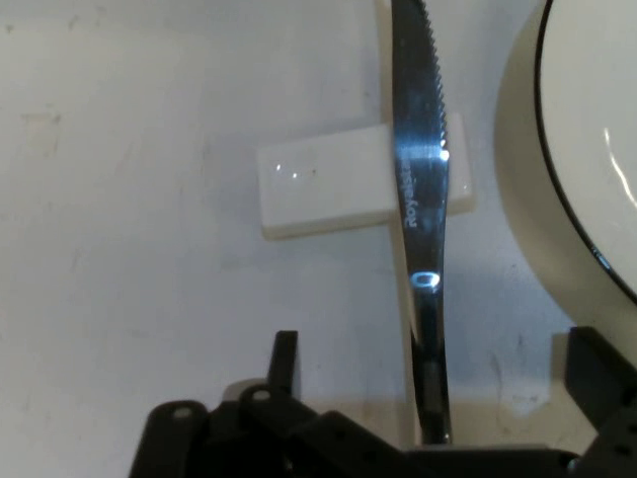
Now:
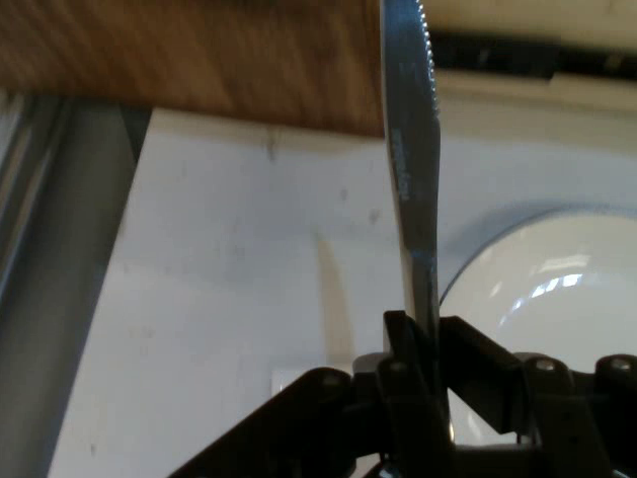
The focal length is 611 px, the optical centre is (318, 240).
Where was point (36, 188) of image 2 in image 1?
out of view
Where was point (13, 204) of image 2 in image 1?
out of view
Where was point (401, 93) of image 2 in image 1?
moved
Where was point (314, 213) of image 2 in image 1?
out of view
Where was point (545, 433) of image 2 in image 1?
on the gripper
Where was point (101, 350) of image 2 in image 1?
out of view
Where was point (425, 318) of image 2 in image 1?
on the gripper
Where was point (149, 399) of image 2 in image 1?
[71, 228]
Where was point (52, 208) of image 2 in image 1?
out of view
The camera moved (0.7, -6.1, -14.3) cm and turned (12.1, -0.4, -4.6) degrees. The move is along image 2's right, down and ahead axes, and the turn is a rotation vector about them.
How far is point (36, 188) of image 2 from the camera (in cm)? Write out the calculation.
Match in image 1: out of view, so can't triangulate
Depth by eye: about 47.8 cm
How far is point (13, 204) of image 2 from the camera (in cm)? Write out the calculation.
Match in image 1: out of view, so can't triangulate
Depth by eye: about 47.5 cm
